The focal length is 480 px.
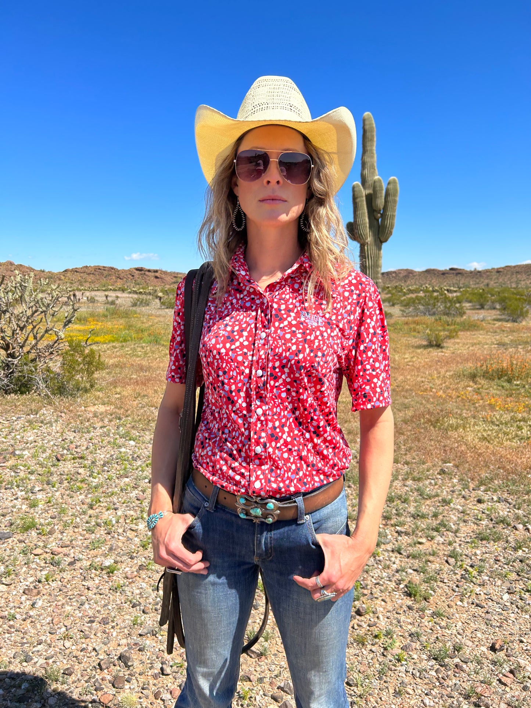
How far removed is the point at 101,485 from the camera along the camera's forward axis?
4758 millimetres

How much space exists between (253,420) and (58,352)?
26.4 ft

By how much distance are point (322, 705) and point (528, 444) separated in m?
5.78

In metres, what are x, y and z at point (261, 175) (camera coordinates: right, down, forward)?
(-0.01, -0.52, 1.42)

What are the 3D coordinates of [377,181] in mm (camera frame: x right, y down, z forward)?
(3824, -5861, 16422)

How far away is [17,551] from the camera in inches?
140

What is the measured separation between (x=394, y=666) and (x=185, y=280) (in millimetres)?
2420

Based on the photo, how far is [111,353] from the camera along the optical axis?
12438 mm

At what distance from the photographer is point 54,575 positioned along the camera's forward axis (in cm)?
332

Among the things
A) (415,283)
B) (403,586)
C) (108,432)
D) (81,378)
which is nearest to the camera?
(403,586)

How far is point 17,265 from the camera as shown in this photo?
68750 mm

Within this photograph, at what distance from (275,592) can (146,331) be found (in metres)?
15.7

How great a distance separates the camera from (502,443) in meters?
6.20

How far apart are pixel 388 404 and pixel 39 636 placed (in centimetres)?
257

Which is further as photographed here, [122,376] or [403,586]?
[122,376]

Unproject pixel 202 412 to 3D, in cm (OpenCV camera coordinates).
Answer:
(-20, 19, 154)

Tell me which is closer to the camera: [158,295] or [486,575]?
[486,575]

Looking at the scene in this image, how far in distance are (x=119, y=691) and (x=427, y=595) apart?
1.99 metres

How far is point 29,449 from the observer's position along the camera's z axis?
18.4ft

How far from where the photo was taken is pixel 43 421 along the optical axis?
21.7 ft

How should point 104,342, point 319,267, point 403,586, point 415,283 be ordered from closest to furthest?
point 319,267 < point 403,586 < point 104,342 < point 415,283

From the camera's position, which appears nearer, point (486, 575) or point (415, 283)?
point (486, 575)

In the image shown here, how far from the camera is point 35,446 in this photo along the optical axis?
5.67 meters
